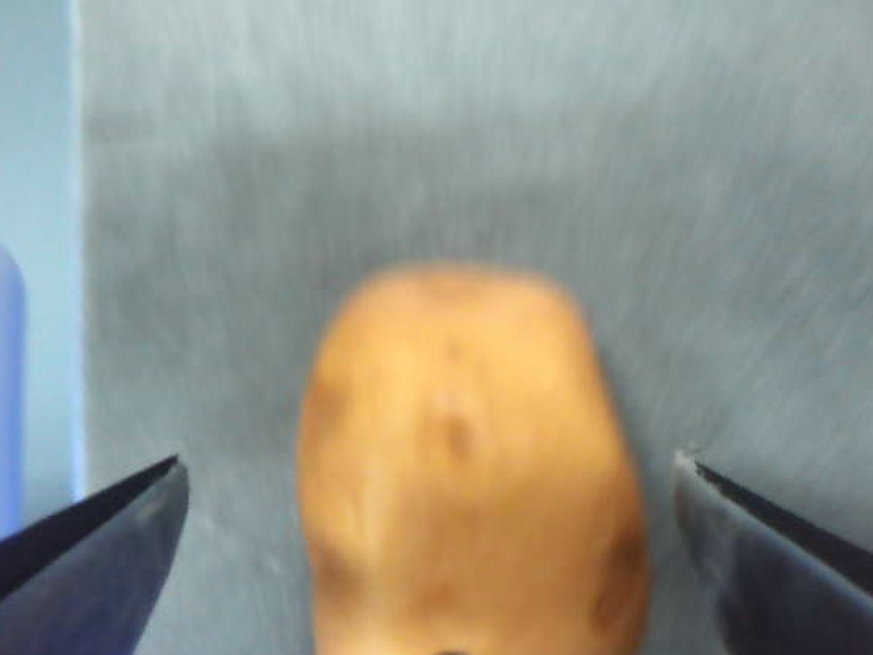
Lateral offset, tool tip to the potato seen at (470, 481)?
Answer:
Right 0.4 cm.
Along the viewing direction, how far away is the potato seen at (470, 481)?
1. 10.9 cm
2. 6.7 cm
Answer:
1
